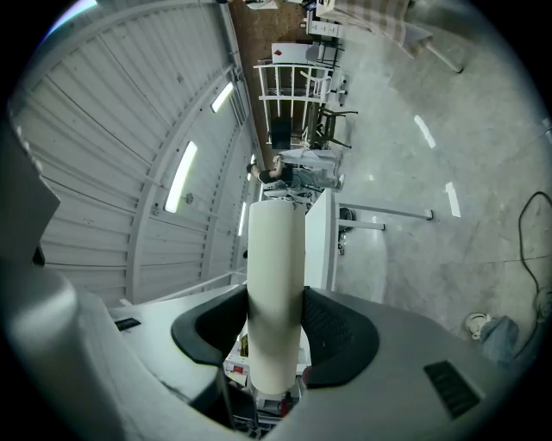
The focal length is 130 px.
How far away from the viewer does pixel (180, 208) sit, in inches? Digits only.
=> 82.4
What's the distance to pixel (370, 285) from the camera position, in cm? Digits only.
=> 105.8
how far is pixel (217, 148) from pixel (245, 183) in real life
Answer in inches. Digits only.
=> 91.3
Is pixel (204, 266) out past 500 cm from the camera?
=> No
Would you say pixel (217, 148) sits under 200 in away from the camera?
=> Yes
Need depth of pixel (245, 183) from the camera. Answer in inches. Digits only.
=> 208.3
